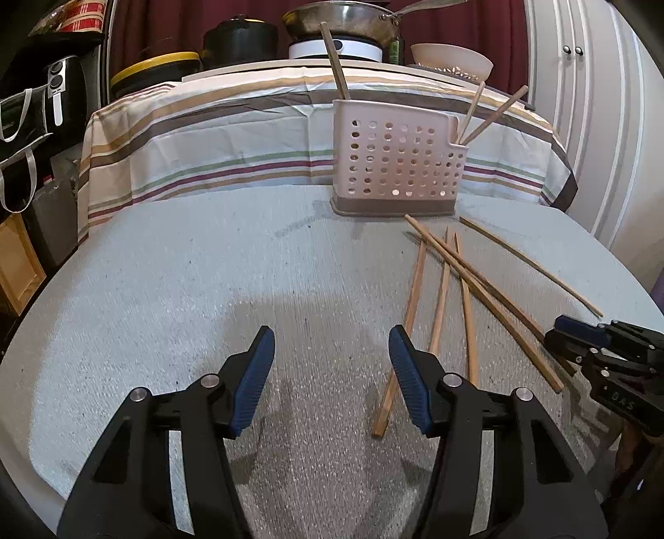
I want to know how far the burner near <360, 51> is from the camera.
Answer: I'd estimate 44.5 cm.
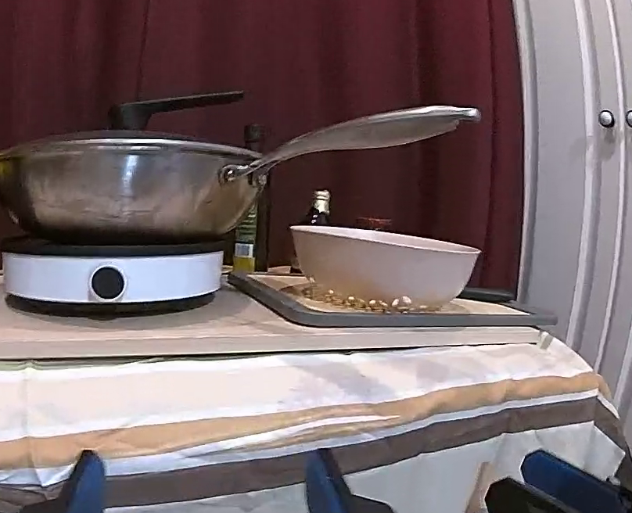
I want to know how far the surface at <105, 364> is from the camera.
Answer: I'd estimate 36.6 cm.
